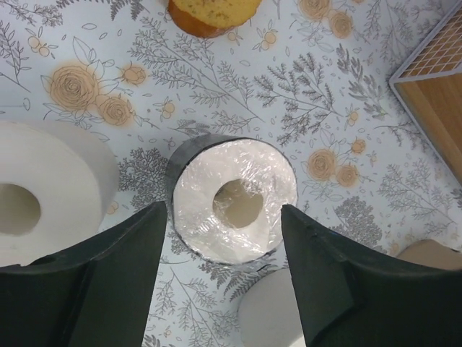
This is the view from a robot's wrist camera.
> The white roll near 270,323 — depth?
around 286 mm
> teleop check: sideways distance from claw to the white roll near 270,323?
right: 47 mm
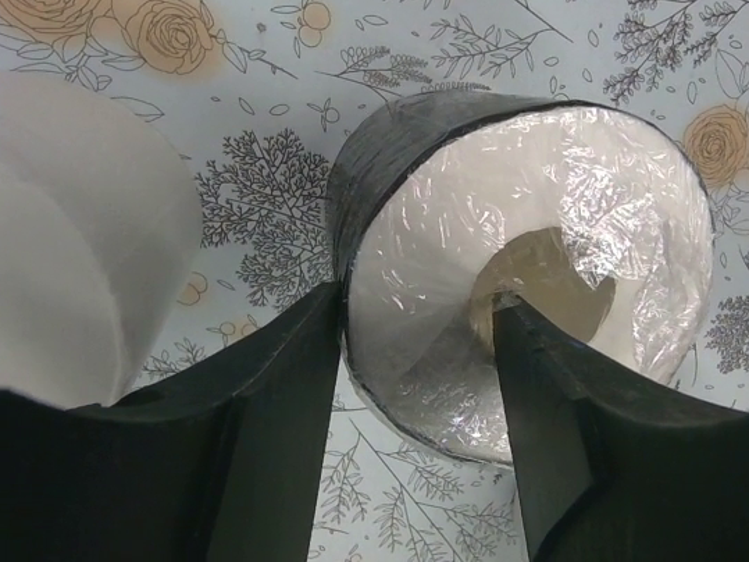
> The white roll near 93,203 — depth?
around 122 mm
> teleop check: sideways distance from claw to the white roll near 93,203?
left: 72 mm
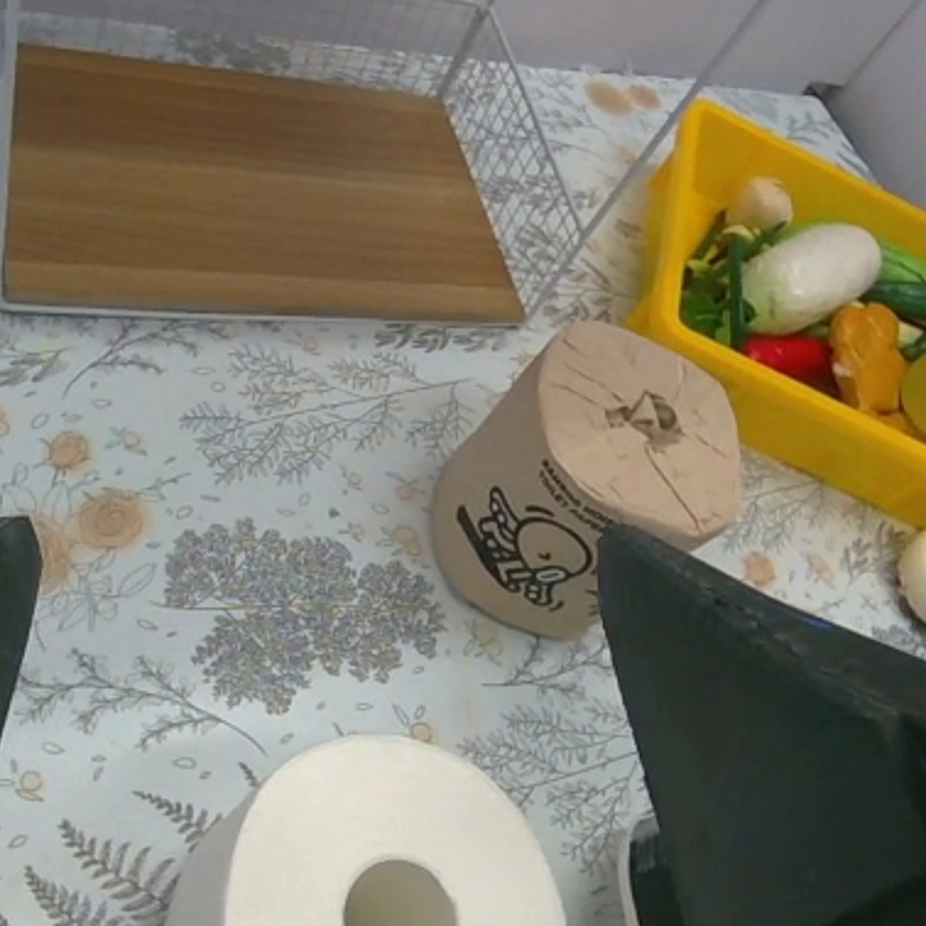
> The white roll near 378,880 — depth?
around 287 mm
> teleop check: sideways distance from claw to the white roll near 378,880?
right: 18 mm
